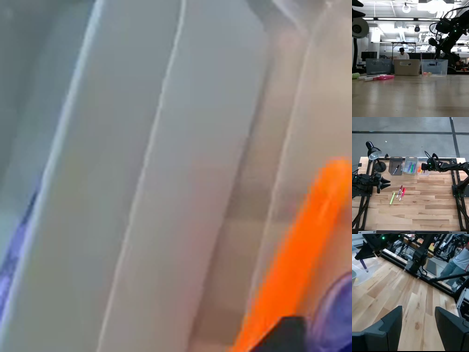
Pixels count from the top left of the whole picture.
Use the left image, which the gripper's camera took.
Input: Is the surface at column 10, row 200 further back in the scene than the surface at column 138, row 160? (Y/N)
Output: Y
Input: Could you estimate how far the surface at column 228, row 127 is from the camera?
Output: Roughly 19.9 cm from the viewpoint.
Input: Range to the surface at column 166, row 261?
Output: Maybe 18.6 cm.
Input: I'm wondering how far the surface at column 142, row 241 is from the surface at column 291, row 47.
Output: Looks like 9.0 cm.
Input: Estimate the camera's range to the surface at column 291, row 47.
Output: It's 21.4 cm away.
Input: Estimate depth: the surface at column 77, row 164.
Output: About 15.6 cm.
